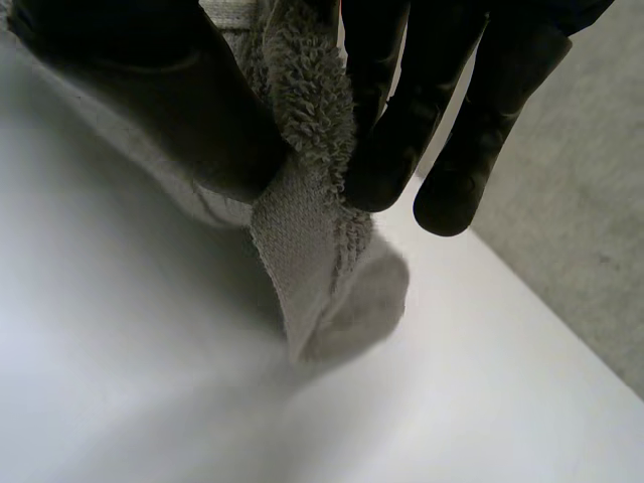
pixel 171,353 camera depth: 25.6 cm.
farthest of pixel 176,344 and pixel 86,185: Pixel 86,185.
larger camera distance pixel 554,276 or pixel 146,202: Pixel 554,276.
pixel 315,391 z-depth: 29.5 cm.
